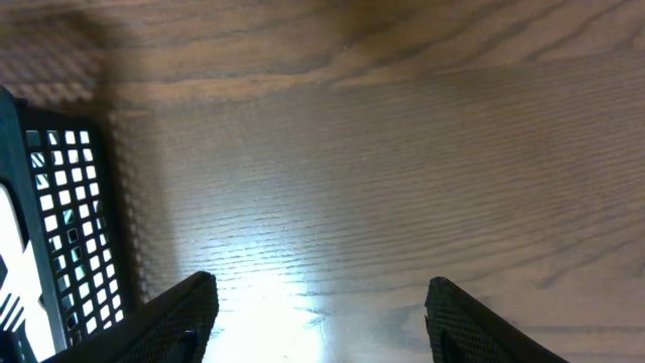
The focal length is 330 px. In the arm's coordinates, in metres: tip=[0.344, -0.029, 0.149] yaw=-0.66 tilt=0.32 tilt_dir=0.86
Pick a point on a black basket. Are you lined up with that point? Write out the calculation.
Black basket: at (54, 170)
Going straight down, the gripper lands at: (317, 203)
Gap right in the image ≈ -0.157 m
Gap up in the image ≈ 0.030 m
Image right, in the arm's axes = (cos(yaw), sin(yaw)) = (cos(-0.66), sin(-0.66)) = (0.790, -0.613)
Image up, in the arm's axes = (-sin(yaw), cos(yaw)) = (0.613, 0.790)
Move = gap right × image right + gap up × image up = -0.157 × (0.790, -0.613) + 0.030 × (0.613, 0.790) = (-0.106, 0.120) m
New position = tip + move = (0.344, -0.029) + (-0.106, 0.120) = (0.238, 0.091) m
Distance to move = √((-0.106)² + 0.120²) = 0.160 m
Lined up (within 0.02 m)? 0.160 ≥ 0.02, so no
